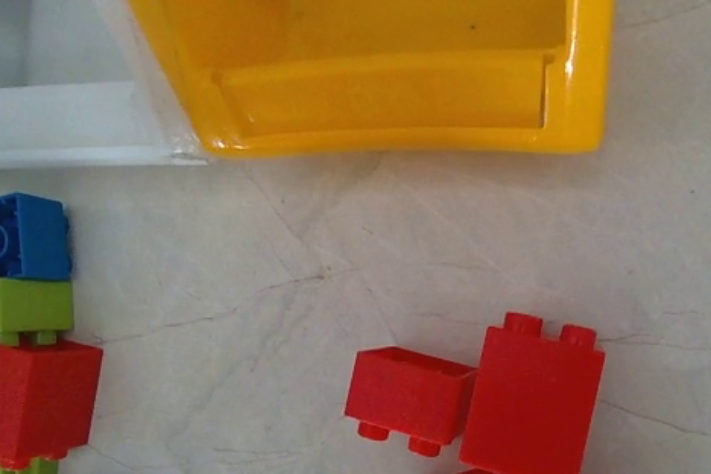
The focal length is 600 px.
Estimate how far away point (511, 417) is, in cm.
15.8
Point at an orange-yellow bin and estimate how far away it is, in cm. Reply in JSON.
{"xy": [594, 43], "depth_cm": 13.8}
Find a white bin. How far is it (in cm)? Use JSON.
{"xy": [40, 117], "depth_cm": 19.4}
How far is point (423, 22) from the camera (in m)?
0.200
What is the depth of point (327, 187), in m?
0.210
